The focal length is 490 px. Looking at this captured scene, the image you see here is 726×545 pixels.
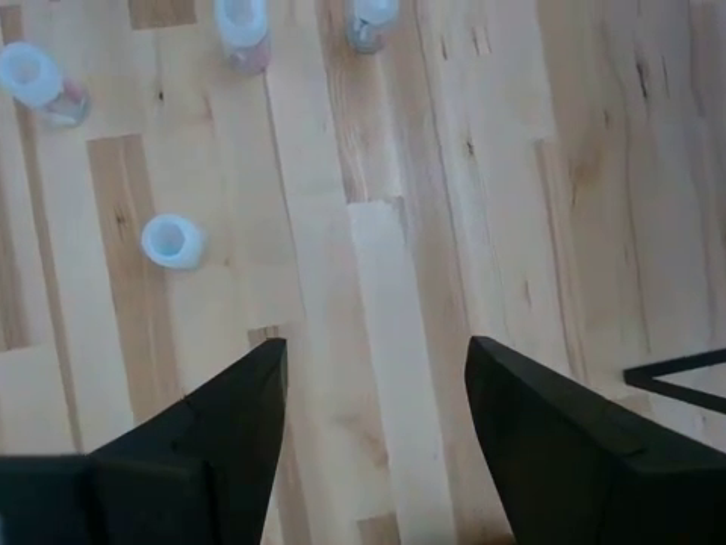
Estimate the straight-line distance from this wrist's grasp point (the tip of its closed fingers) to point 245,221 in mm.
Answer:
270

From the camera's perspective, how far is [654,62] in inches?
16.47

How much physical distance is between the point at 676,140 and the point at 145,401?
47.0 centimetres

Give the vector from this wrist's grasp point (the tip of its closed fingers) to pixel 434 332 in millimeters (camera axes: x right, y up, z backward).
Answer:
(51, -27, -273)

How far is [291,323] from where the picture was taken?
36.3 centimetres

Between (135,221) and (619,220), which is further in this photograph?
(619,220)

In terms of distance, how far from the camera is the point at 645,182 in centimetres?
41.6

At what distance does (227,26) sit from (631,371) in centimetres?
39.7

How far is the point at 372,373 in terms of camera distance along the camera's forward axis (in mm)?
374

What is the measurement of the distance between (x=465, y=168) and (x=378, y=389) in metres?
0.18

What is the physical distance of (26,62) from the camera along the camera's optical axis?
278 millimetres

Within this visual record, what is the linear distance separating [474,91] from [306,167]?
0.15 meters

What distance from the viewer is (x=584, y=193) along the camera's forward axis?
40.6 centimetres

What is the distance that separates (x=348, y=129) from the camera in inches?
14.65

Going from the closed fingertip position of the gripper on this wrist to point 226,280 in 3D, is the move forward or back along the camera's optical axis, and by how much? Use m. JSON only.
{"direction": "forward", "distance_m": 0.245}

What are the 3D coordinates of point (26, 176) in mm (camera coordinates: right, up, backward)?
(-238, 68, -330)

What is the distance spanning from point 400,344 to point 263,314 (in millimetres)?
106

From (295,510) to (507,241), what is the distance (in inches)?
10.33

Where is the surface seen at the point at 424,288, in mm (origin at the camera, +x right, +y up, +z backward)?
(46, -12, -381)

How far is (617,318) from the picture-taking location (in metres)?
0.41

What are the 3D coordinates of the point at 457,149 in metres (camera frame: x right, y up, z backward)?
(0.073, 0.096, -0.387)

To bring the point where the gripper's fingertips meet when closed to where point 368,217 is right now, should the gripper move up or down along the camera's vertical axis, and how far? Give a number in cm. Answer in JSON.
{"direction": "up", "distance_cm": 6.1}

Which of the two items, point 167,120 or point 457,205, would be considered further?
point 457,205

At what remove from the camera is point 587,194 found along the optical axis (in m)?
0.41

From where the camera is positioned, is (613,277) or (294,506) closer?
(294,506)
